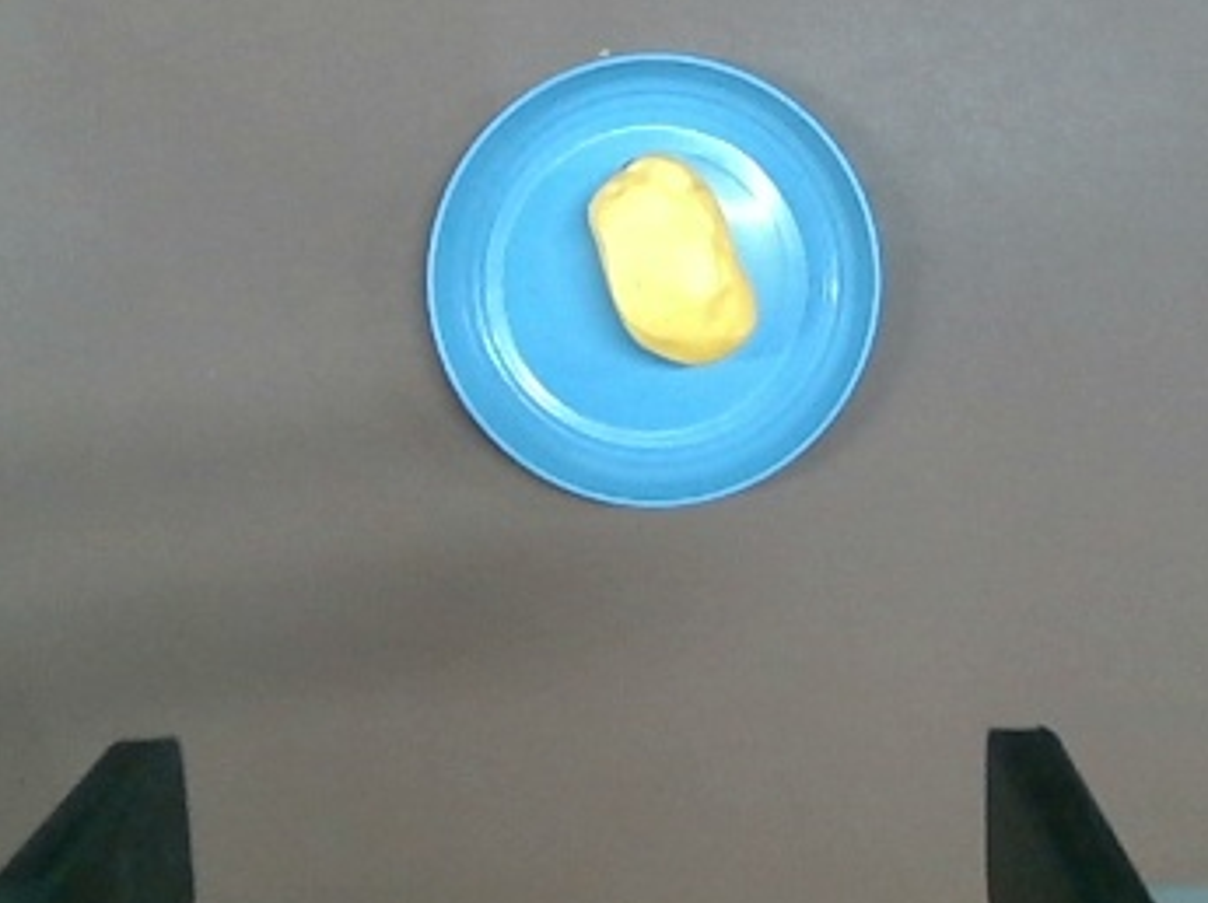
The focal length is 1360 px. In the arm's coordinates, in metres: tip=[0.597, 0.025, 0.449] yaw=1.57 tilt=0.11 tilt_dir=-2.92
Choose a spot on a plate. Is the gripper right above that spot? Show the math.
Plate: pixel (611, 421)
Where the gripper would land: (669, 384)
Offset right in the image ~ -0.026 m
Offset up in the image ~ -0.017 m
Image right, in the arm's axes = (cos(yaw), sin(yaw)) = (cos(1.57), sin(1.57)) = (0.001, 1.000)
Image up, in the arm's axes = (-sin(yaw), cos(yaw)) = (-1.000, 0.001)
Move = offset right * image right + offset up * image up = -0.026 * (0.001, 1.000) + (-0.017) * (-1.000, 0.001) = (0.017, -0.026) m
Goal = tip + move = (0.597, 0.025) + (0.017, -0.026) = (0.614, -0.001) m
Distance to move = sqrt(0.017**2 + (-0.026)**2) = 0.031 m
Lined up (within 0.02 m)? 0.031 >= 0.02, so no
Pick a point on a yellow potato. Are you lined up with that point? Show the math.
Yellow potato: pixel (681, 288)
Where the gripper would land: (669, 384)
Offset right in the image ~ 0.007 m
Offset up in the image ~ 0.044 m
Image right, in the arm's axes = (cos(yaw), sin(yaw)) = (cos(1.57), sin(1.57)) = (0.001, 1.000)
Image up, in the arm's axes = (-sin(yaw), cos(yaw)) = (-1.000, 0.001)
Move = offset right * image right + offset up * image up = 0.007 * (0.001, 1.000) + 0.044 * (-1.000, 0.001) = (-0.044, 0.007) m
Goal = tip + move = (0.597, 0.025) + (-0.044, 0.007) = (0.553, 0.032) m
Distance to move = sqrt((-0.044)**2 + 0.007**2) = 0.045 m
Lined up (within 0.02 m)? 0.045 >= 0.02, so no
